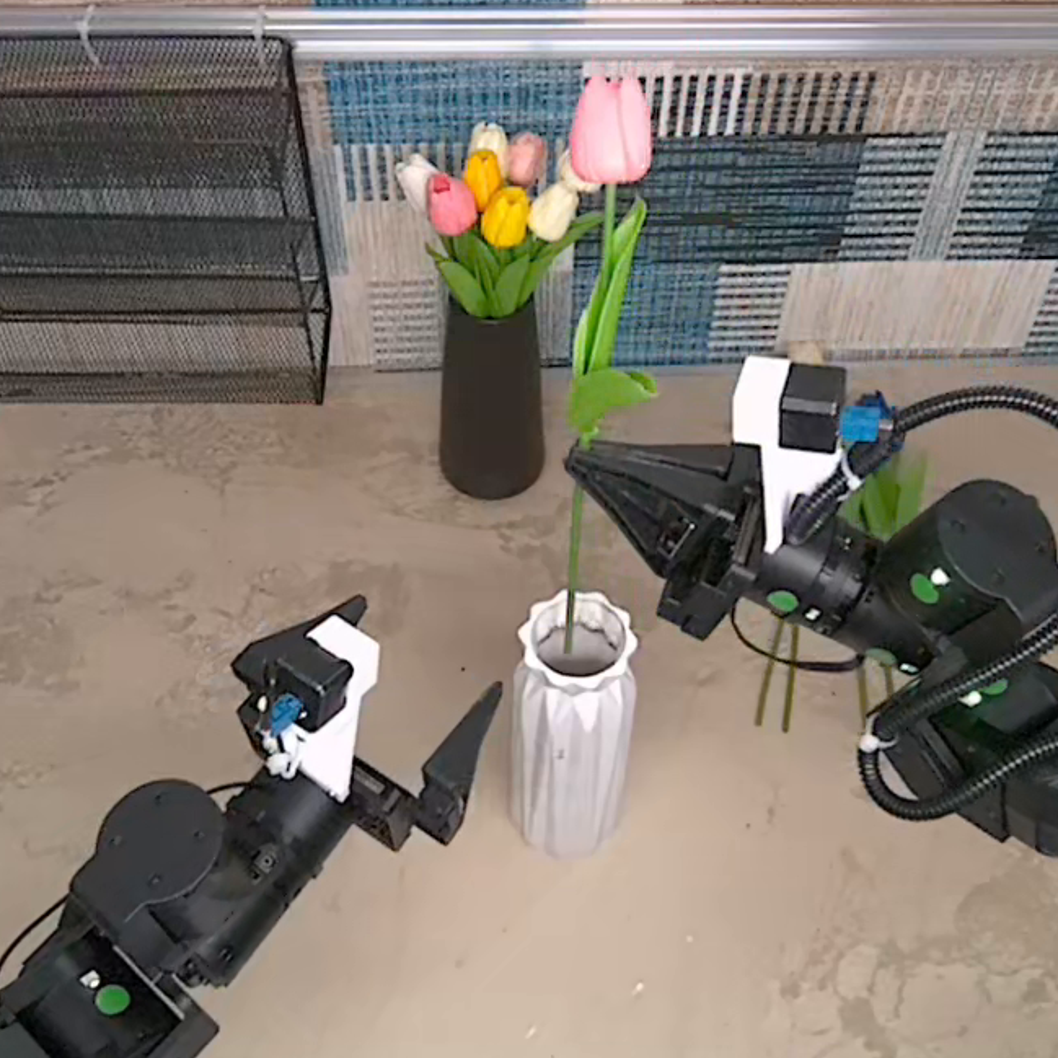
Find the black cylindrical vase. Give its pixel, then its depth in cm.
(491, 421), 112.4 cm
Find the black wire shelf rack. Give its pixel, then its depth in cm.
(77, 220), 113.1 cm
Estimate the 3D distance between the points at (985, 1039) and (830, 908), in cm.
12.7
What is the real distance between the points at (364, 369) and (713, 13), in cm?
48.9
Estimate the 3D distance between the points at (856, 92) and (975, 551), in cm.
64.0
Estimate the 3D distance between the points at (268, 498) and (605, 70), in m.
0.48
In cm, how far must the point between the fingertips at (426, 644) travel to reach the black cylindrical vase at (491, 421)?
44.9
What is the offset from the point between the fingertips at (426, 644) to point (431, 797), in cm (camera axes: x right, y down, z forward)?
0.6, 7.2, -6.2
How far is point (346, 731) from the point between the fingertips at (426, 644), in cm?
11.5
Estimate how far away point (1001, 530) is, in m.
0.55
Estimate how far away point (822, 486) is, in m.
0.58
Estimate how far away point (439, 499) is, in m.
1.14
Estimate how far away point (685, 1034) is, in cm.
83.8
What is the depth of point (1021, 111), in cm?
107.5
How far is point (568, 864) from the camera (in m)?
0.93
